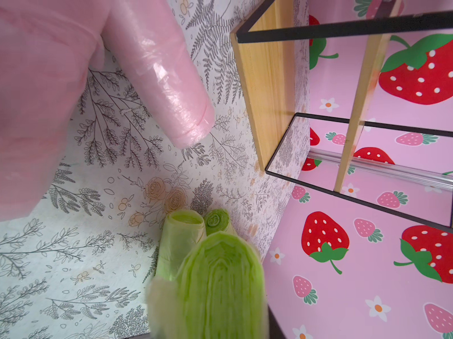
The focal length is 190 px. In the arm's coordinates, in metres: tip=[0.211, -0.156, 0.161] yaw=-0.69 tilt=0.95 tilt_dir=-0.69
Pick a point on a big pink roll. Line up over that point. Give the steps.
Big pink roll: pixel (142, 34)
Where the gripper would land: (90, 191)
Error right in the image: about 0.045 m
Error up in the image: about 0.111 m
Image right, in the arm's axes = (cos(yaw), sin(yaw)) = (cos(-0.69), sin(-0.69)) = (0.771, -0.637)
Image up, in the arm's axes = (-sin(yaw), cos(yaw)) = (0.637, 0.771)
Move = error right * image right + error up * image up = 0.045 * (0.771, -0.637) + 0.111 * (0.637, 0.771) = (0.105, 0.057) m
Goal = tip + move = (0.211, -0.156) + (0.105, 0.057) = (0.316, -0.099) m
Distance to move = sqrt(0.105^2 + 0.057^2) = 0.119 m
Lined up before moving (within 0.02 m)? 0.119 >= 0.02, so no
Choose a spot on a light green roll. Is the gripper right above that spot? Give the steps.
Light green roll: pixel (218, 218)
Where the gripper would land: (90, 191)
Error right in the image: about 0.146 m
Error up in the image: about -0.110 m
Image right, in the arm's axes = (cos(yaw), sin(yaw)) = (cos(-0.69), sin(-0.69)) = (0.771, -0.637)
Image up, in the arm's axes = (-sin(yaw), cos(yaw)) = (0.637, 0.771)
Move = error right * image right + error up * image up = 0.146 * (0.771, -0.637) + (-0.110) * (0.637, 0.771) = (0.042, -0.178) m
Goal = tip + move = (0.211, -0.156) + (0.042, -0.178) = (0.253, -0.334) m
Distance to move = sqrt(0.042^2 + (-0.178)^2) = 0.183 m
Lined up (within 0.02 m)? 0.183 >= 0.02, so no
